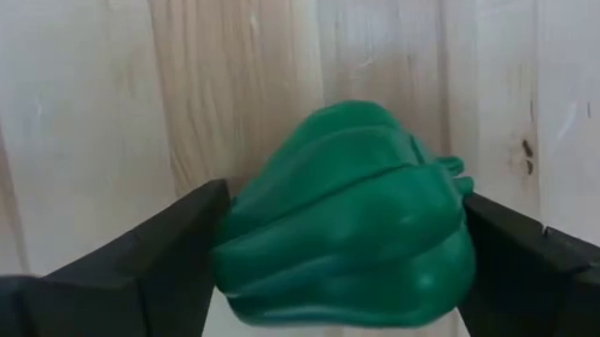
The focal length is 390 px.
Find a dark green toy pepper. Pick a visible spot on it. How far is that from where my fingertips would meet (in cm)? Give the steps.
Where the fingertips would meet: at (325, 193), depth ≈ 10.9 cm
Dark green toy pepper: at (343, 250), depth ≈ 7.0 cm
Forward = object depth - fingertip depth = 7.0 - 10.9 = -3.9 cm
Right of the fingertips ≈ -0.1 cm
Down from the fingertips ≈ 0.4 cm
Total distance = √(forward² + right² + down²) = √((-3.9)² + (-0.1)² + 0.4²) = 3.9 cm
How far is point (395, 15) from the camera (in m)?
0.103
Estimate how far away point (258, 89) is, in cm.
10.3
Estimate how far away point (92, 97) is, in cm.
10.1
